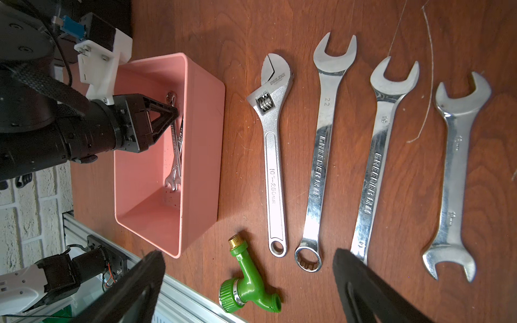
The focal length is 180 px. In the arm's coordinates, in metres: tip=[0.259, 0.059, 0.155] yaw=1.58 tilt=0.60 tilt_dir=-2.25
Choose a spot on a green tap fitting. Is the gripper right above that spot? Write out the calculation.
Green tap fitting: pixel (239, 291)
Going straight down, the gripper lands at: (306, 195)
Offset right in the picture ≈ -0.083 m
Offset up in the picture ≈ -0.137 m
Picture right, in the arm's axes = (cos(yaw), sin(yaw)) = (cos(1.58), sin(1.58)) = (-0.009, 1.000)
Picture up, in the arm's axes = (-sin(yaw), cos(yaw)) = (-1.000, -0.009)
Move = offset right × picture right + offset up × picture up = -0.083 × (-0.009, 1.000) + (-0.137) × (-1.000, -0.009) = (0.138, -0.082) m
Target = tip + move = (0.259, 0.059) + (0.138, -0.082) = (0.397, -0.023) m
Length of the move = √(0.138² + (-0.082)²) = 0.161 m
Lined up (within 0.02 m)? 0.161 ≥ 0.02, so no
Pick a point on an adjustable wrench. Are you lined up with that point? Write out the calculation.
Adjustable wrench: pixel (266, 100)
Going straight down, the gripper lands at: (306, 195)
Offset right in the picture ≈ -0.053 m
Offset up in the picture ≈ 0.107 m
Picture right, in the arm's axes = (cos(yaw), sin(yaw)) = (cos(1.58), sin(1.58)) = (-0.009, 1.000)
Picture up, in the arm's axes = (-sin(yaw), cos(yaw)) = (-1.000, -0.009)
Move = offset right × picture right + offset up × picture up = -0.053 × (-0.009, 1.000) + 0.107 × (-1.000, -0.009) = (-0.107, -0.054) m
Target = tip + move = (0.259, 0.059) + (-0.107, -0.054) = (0.152, 0.005) m
Length of the move = √((-0.107)² + (-0.054)²) = 0.120 m
Lined up (within 0.02 m)? 0.120 ≥ 0.02, so no
